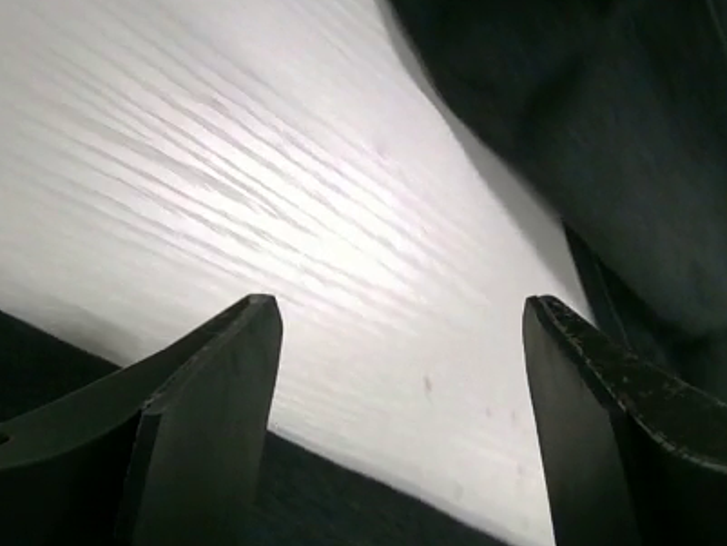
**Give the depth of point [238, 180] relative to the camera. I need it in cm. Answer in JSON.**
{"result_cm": 19.9}

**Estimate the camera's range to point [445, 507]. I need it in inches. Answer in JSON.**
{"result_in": 9.5}

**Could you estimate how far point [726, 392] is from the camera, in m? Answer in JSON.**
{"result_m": 0.277}

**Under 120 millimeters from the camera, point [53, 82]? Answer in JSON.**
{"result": false}

